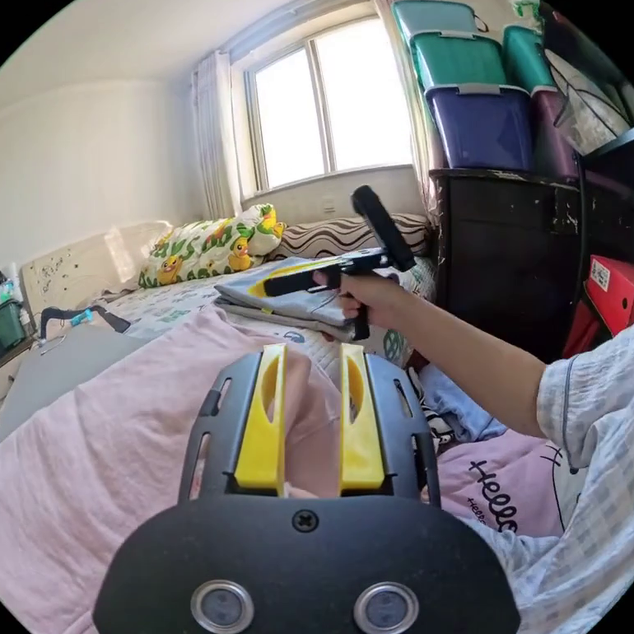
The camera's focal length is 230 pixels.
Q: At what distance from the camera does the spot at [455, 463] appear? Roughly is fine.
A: 40 centimetres.
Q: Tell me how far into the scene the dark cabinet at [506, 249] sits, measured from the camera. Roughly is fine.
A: 74 centimetres.
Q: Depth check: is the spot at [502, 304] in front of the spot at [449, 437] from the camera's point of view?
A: No.
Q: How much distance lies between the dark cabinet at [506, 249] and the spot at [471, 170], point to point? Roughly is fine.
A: 34 centimetres.
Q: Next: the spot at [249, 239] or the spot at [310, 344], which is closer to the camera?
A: The spot at [310, 344].
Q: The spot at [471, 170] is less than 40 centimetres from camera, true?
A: No.
